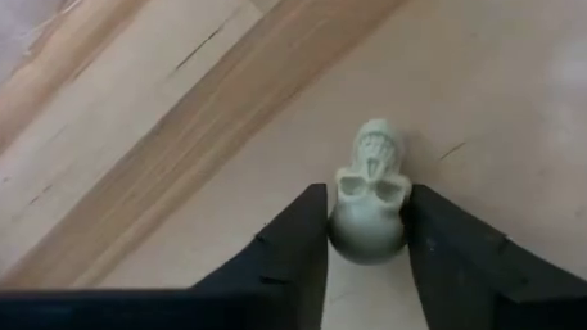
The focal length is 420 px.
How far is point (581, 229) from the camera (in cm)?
9.8
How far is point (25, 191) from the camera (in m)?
0.136
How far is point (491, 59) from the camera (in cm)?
9.5
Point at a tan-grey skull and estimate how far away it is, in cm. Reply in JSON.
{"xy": [369, 204], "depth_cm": 8.9}
